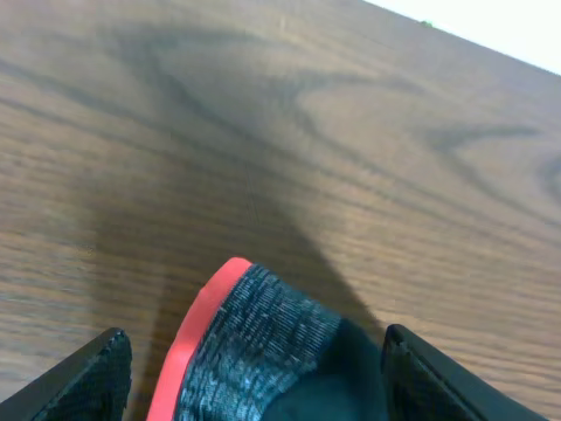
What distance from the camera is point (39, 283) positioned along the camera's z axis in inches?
6.00

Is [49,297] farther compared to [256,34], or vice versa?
[256,34]

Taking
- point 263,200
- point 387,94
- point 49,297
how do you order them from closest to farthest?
point 49,297, point 263,200, point 387,94

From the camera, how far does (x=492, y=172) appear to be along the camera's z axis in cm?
26.8

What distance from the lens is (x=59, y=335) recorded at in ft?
0.492

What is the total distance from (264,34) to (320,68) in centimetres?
4.1

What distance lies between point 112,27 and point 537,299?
0.982ft

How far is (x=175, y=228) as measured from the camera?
18.0 cm

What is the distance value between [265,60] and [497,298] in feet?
0.656

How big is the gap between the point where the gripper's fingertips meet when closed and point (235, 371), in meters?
0.040

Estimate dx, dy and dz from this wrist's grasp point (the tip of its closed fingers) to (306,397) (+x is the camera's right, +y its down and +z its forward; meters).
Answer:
(0.018, 0.031, 0.038)

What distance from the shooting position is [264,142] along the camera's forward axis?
0.694 ft

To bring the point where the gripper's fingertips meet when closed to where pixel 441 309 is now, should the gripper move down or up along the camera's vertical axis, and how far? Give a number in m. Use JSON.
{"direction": "down", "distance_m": 0.022}

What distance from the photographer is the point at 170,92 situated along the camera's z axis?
0.199 metres

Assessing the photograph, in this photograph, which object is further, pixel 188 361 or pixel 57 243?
pixel 57 243

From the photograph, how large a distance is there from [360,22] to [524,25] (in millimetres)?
123

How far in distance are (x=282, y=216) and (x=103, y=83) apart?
0.115 meters

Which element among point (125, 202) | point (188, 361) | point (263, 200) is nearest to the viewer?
point (188, 361)

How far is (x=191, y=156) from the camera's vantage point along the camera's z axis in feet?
0.635

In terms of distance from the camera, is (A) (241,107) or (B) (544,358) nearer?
(A) (241,107)

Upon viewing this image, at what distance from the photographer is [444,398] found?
0.068 metres

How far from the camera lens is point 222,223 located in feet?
0.621

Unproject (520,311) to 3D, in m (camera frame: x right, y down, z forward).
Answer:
(0.145, 0.062, 0.242)

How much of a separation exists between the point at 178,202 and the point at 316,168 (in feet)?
0.265

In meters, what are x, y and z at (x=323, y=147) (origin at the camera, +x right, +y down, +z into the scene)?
(0.024, -0.036, 0.224)

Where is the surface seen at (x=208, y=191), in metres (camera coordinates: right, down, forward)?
(-0.037, -0.010, 0.192)

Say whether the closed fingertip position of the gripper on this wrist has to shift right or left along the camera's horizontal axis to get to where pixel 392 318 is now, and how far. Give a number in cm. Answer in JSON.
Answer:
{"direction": "right", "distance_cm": 6.8}
